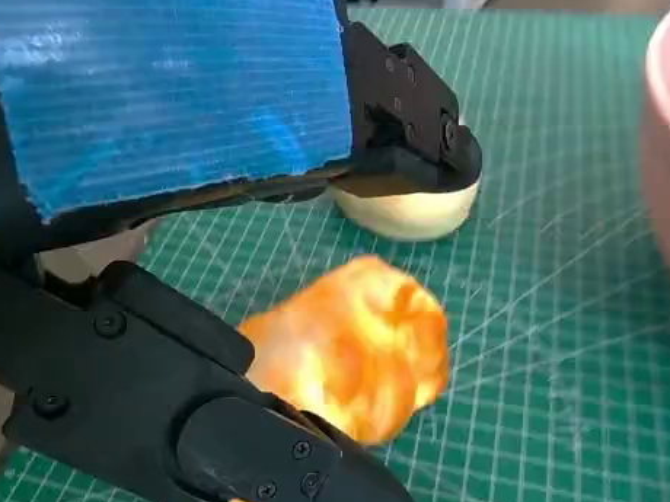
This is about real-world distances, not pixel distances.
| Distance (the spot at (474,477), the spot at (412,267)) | 10.2 cm |
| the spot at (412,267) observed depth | 26.9 cm |
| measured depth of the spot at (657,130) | 18.4 cm |
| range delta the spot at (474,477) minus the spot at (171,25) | 13.8 cm |
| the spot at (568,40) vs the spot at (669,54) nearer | the spot at (669,54) |
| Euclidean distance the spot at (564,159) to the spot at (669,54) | 10.5 cm |
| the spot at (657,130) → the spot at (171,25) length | 17.4 cm |
